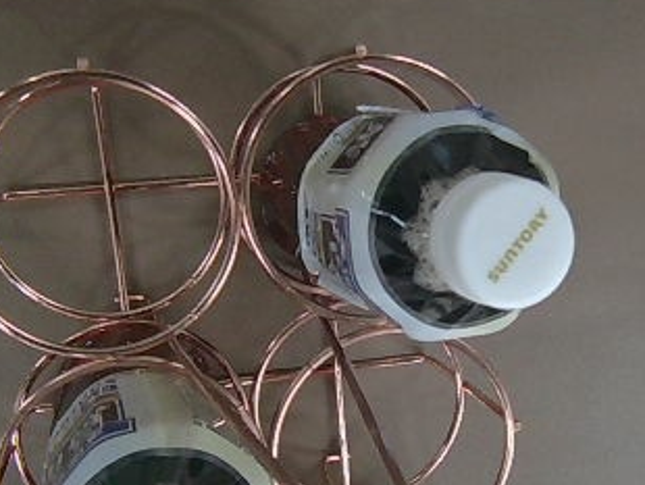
Query: How far does the camera sit from the spot at <462, 440> (inches)? No need to be exact.
Result: roughly 18 inches
Query: Find the distance between the spot at <211, 167> and the camera. Give it in inches. No need to be exact.
Result: roughly 17 inches
Query: Estimate how far the spot at <211, 167> lies from the spot at <53, 375> in the physical scene. Give it in inches. No need to be exact.
Result: roughly 4 inches
Query: Let me know the depth of the spot at <217, 19>. Give it in inches. No need to be exact.
Result: roughly 17 inches
Query: For this image, determine the depth of the spot at <279, 371>. Give it in inches. No need to be exact.
Result: roughly 18 inches
Query: Find the depth of the spot at <544, 340>. Give it in inches. No need to be exact.
Result: roughly 18 inches
